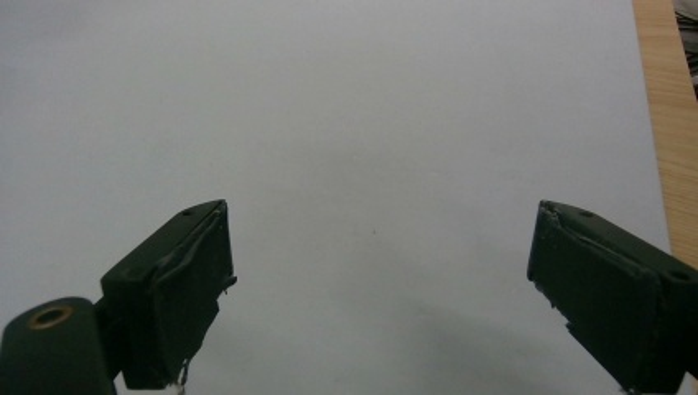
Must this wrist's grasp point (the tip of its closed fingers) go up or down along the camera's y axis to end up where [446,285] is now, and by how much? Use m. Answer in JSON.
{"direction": "down", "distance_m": 0.028}

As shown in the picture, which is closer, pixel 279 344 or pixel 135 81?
pixel 279 344

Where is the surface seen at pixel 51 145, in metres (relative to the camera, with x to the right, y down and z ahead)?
(-0.162, -0.028, 0.194)

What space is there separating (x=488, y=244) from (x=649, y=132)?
0.114 metres

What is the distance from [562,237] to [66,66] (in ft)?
0.979

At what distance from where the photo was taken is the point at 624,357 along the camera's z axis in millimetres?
67

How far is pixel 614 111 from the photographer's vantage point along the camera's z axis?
19.1 cm

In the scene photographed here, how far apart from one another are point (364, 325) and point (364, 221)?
44 mm

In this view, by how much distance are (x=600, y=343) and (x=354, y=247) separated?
0.093 metres

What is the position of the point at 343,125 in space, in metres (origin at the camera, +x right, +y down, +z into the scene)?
(-0.003, -0.038, 0.191)

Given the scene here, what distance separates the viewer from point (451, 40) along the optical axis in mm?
231

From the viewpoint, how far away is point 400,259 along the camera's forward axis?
0.147 m

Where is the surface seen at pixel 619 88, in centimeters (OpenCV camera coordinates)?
(15.4, -6.2, 20.1)

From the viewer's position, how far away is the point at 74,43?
252mm

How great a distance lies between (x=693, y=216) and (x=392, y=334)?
0.154 meters

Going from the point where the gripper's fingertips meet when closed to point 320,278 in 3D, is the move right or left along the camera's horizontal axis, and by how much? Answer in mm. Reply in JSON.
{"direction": "left", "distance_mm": 20}

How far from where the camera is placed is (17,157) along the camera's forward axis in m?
0.190

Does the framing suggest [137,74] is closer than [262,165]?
No

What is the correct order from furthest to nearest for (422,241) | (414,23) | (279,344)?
(414,23) > (422,241) > (279,344)

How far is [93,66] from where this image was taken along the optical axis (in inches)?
9.21

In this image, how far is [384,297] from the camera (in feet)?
0.456

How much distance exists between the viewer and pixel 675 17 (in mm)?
264

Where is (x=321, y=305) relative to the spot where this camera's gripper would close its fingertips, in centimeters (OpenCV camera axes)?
(-1.9, 3.5, 2.6)

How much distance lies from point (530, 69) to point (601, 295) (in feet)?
0.590

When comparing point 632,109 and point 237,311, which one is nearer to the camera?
point 237,311

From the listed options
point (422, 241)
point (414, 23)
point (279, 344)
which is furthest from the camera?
point (414, 23)

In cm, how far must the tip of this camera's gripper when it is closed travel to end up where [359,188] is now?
5.6
